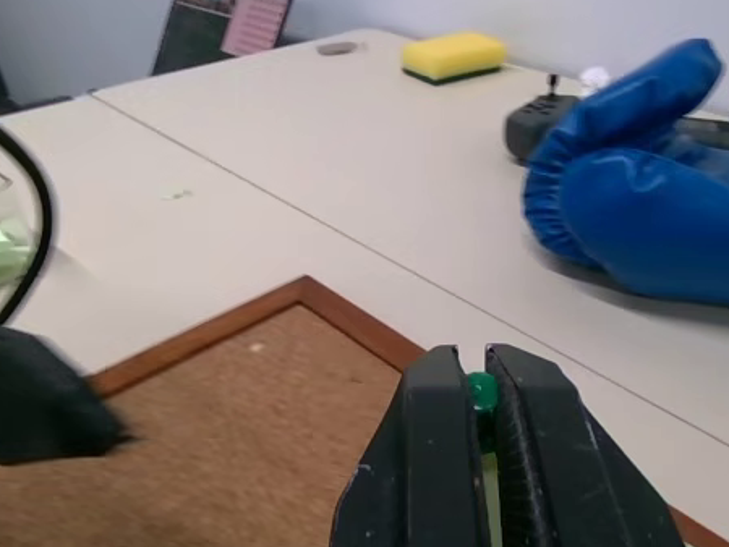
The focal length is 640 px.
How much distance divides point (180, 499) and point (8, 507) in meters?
0.061

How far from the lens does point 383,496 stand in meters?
0.066

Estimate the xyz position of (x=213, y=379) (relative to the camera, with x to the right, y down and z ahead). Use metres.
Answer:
(-0.066, 0.046, 0.280)

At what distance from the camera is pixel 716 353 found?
286mm

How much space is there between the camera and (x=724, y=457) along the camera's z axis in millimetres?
234

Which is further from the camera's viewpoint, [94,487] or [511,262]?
[511,262]

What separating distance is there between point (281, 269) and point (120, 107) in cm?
39.9

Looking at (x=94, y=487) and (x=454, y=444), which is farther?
(x=94, y=487)

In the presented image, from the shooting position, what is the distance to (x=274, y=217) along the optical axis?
0.445 metres

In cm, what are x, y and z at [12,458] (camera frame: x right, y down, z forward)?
(-7.4, 3.9, 13.5)

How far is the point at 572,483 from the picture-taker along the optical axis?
0.208ft

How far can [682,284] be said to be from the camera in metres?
0.303

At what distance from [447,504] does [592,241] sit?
0.278 metres

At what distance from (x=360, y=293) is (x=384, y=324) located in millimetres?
33

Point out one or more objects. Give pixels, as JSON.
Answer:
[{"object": "green pushpin", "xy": [481, 392]}]

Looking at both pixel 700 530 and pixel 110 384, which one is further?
pixel 110 384

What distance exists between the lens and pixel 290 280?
376mm

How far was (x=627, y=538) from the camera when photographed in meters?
0.058
